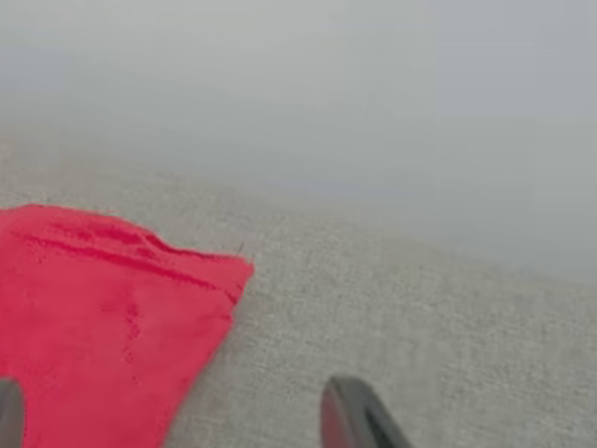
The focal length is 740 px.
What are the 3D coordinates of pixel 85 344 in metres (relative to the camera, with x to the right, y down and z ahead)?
(-0.071, 0.041, 0.238)

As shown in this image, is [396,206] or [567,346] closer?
[567,346]

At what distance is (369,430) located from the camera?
0.322 ft

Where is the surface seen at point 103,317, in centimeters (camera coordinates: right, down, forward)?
(-6.7, 3.3, 24.8)

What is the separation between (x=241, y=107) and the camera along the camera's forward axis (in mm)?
428

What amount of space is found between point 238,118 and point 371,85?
0.077 meters

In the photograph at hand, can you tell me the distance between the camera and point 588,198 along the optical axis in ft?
1.467

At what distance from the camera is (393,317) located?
0.278 meters

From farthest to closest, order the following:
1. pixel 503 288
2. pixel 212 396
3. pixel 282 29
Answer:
pixel 282 29 > pixel 503 288 > pixel 212 396

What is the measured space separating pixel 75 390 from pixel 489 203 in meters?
0.301

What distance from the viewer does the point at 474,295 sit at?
0.295 metres

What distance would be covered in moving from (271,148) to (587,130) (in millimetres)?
164

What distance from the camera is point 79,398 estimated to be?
22.4cm

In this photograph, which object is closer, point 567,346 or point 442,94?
point 567,346

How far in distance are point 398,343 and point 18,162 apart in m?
0.170

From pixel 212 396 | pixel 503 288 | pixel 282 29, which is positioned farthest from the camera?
pixel 282 29

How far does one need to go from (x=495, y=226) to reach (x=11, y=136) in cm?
29.0

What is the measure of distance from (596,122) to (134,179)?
241 mm

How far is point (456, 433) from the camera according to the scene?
0.811ft

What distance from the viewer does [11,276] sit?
9.95 inches

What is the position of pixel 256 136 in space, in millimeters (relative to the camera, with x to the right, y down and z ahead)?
(-25, -51, 441)

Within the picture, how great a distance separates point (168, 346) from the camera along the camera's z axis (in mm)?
244
